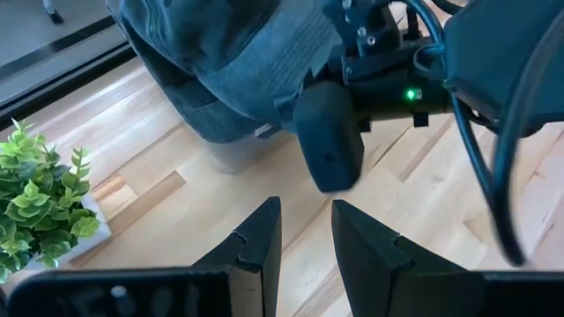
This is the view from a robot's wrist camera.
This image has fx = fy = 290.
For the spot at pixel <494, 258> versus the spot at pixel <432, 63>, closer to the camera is the spot at pixel <432, 63>.
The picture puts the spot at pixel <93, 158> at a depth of 36.2 centimeters.
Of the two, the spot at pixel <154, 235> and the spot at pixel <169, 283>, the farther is the spot at pixel <154, 235>.
